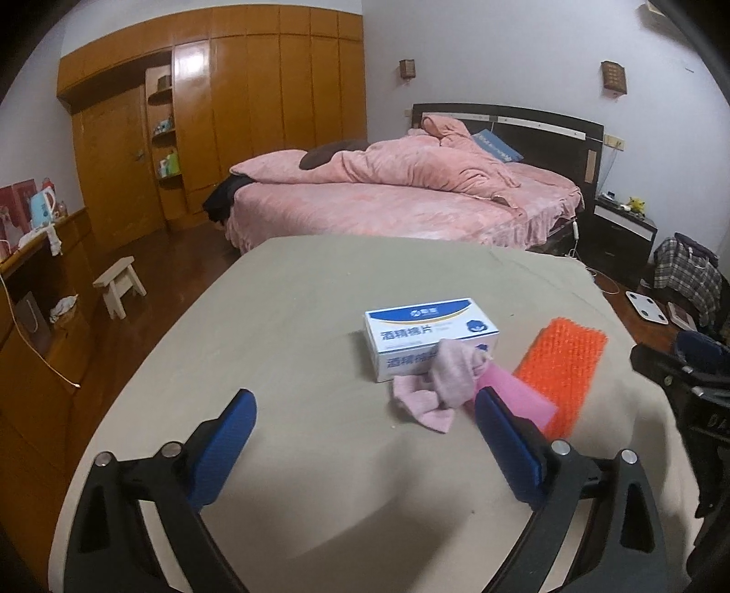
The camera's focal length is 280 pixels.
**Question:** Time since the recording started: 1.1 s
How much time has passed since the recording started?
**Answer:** 1.1 seconds have passed since the recording started.

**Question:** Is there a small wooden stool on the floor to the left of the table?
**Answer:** Yes, there is.

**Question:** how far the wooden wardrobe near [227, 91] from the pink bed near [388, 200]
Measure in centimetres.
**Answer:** 258.4 centimeters

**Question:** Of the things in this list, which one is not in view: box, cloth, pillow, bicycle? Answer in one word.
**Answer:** Bicycle

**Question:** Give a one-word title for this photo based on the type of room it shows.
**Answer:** Bedroom

